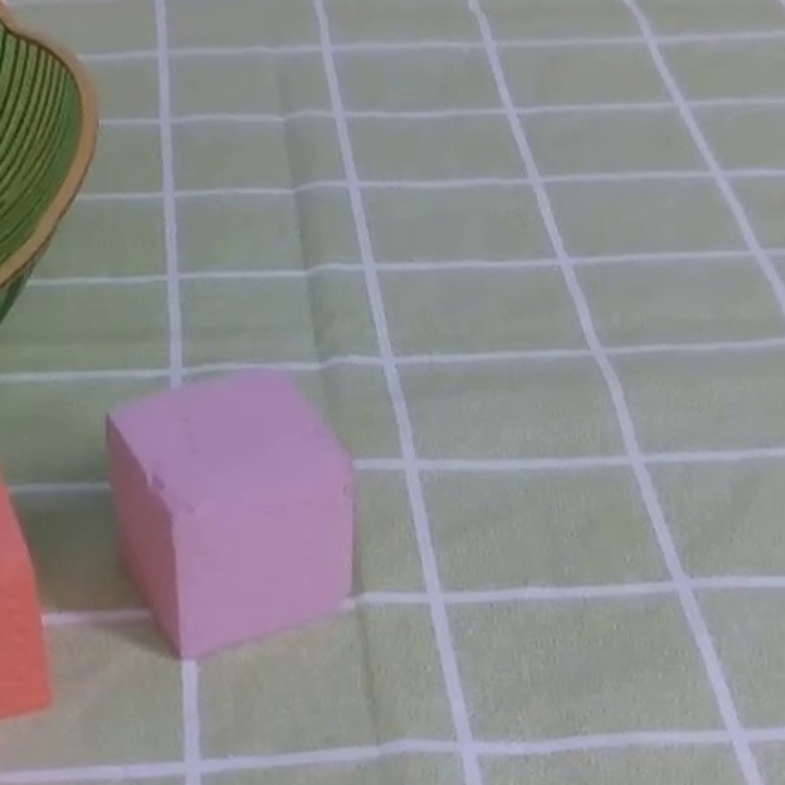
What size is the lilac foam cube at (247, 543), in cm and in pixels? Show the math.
True size ~ 4.8 cm
Edge pixels: (199, 382), (274, 634)
Apparent size = sqrt((274 - 199)**2 + (634 - 382)**2) = 263 px
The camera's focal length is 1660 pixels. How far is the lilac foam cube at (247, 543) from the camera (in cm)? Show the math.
Distance from the camera = focal length * true size / apparent size = 1660 * 4.8 / 263 = 30.3 cm
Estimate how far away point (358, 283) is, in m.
0.40
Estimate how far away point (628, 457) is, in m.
0.35
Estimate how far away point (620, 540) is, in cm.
33.2
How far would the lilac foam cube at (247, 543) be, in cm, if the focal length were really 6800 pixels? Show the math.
Distance from the camera = focal length * true size / apparent size = 6800 * 4.8 / 263 = 124.1 cm
